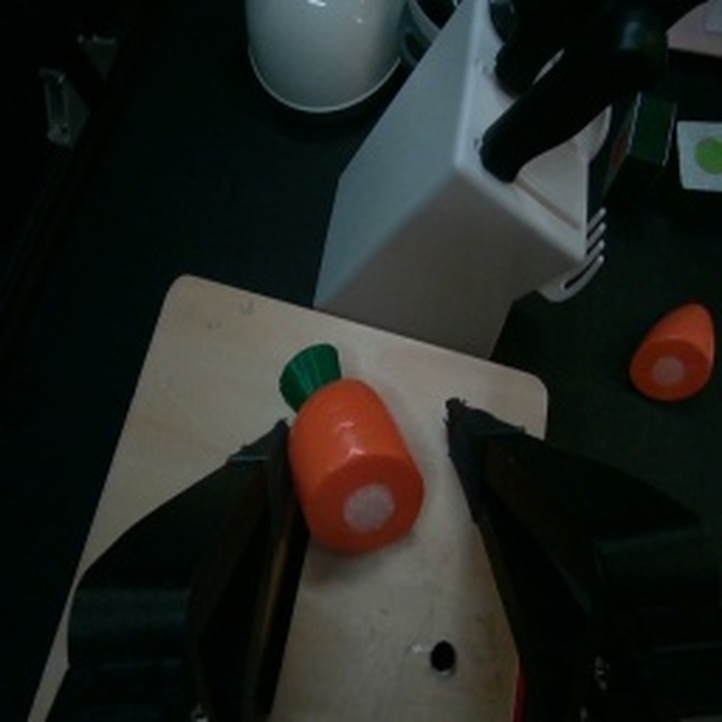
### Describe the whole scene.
A gripper reaches over a pale wooden cutting board with an orange toy carrot piece on it, on a dark surface. Behind the board is a white knife block with black-handled tools in it, and a white rounded container stands further back. Another orange carrot piece lies off to the right, near a white fork-like utensil.

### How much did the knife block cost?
The photo doesn't show what the knife block cost, so I can't tell.

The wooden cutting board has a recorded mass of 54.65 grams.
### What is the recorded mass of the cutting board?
54.65 grams

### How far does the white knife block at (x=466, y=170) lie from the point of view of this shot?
14.5cm

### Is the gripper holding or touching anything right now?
The open jaws are on either side of a toy carrot piece with a green top, but they don't appear to be gripping it.

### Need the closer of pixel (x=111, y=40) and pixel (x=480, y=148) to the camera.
pixel (x=480, y=148)

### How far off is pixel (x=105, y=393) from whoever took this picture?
27.7cm

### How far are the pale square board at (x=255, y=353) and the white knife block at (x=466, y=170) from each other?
8.6cm

